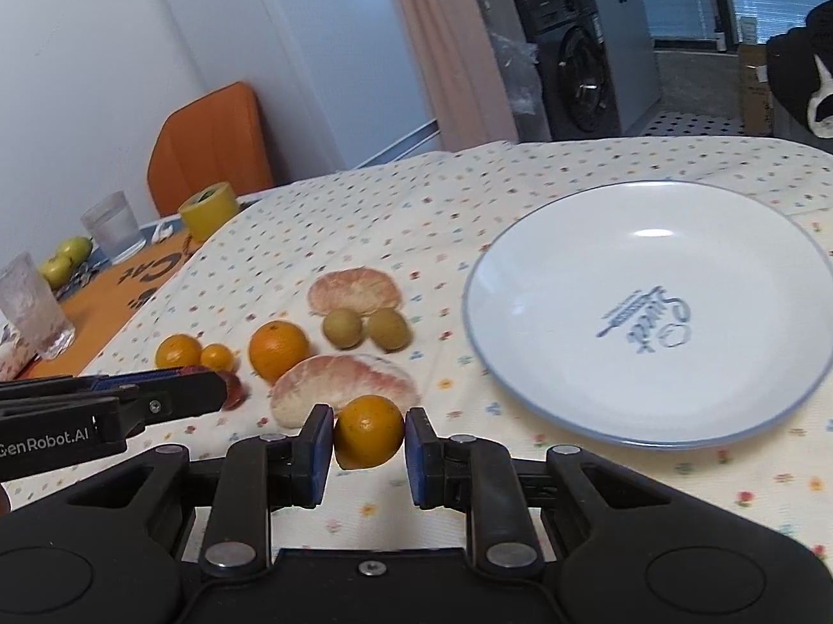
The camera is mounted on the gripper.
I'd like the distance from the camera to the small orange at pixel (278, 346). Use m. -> 0.294
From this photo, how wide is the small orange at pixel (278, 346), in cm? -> 4.0
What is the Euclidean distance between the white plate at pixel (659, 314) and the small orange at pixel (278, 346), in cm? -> 22.7
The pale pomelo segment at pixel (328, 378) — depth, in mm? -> 271
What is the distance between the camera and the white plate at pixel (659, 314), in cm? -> 23.0
